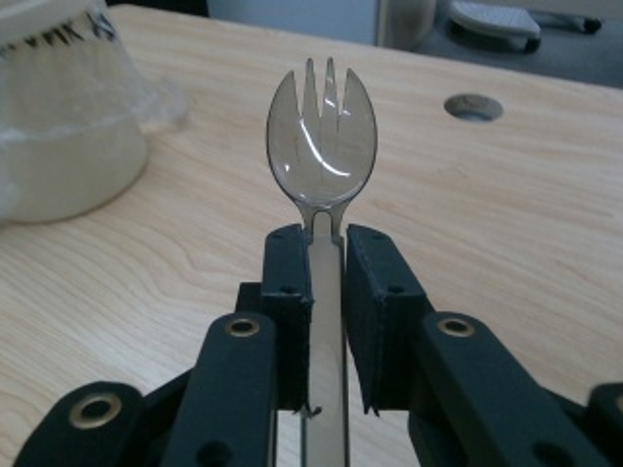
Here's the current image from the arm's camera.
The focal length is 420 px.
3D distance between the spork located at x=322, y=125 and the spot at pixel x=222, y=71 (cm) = 39.3
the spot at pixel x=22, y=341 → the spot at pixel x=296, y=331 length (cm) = 22.4
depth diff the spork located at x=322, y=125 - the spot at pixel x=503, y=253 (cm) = -16.0
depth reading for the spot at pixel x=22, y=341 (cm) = 22.5
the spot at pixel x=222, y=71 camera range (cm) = 45.0
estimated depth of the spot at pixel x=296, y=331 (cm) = 7.3
